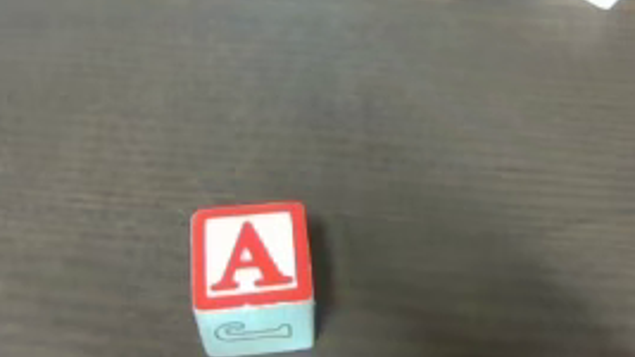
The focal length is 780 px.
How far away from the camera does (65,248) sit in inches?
9.36

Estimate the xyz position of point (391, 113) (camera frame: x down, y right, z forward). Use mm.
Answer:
(-23, 26, 266)

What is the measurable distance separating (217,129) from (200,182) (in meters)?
0.021

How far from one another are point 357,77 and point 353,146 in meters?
0.031

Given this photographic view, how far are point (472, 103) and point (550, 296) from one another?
0.251 feet

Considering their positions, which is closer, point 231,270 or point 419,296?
point 231,270

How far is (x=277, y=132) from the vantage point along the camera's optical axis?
0.262 meters

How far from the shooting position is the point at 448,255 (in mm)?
235

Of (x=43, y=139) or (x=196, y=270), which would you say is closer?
(x=196, y=270)

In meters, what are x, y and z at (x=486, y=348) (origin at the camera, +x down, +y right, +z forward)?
(0.048, 0.048, 0.218)

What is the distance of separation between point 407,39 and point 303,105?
5.1cm

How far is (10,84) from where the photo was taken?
0.274m

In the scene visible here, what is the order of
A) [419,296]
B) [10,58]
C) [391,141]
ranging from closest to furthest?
[419,296]
[391,141]
[10,58]

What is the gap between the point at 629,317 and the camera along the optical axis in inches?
8.75

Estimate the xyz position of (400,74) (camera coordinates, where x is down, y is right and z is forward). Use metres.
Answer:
(-0.037, 0.031, 0.277)

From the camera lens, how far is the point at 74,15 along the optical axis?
0.963 feet

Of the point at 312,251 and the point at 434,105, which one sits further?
the point at 434,105

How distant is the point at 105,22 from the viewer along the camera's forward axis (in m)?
0.291

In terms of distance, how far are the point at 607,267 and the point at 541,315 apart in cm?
2.8

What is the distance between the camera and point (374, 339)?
22.0 cm

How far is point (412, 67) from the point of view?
0.278 metres

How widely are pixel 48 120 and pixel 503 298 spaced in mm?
159

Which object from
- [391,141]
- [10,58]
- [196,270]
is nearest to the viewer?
[196,270]
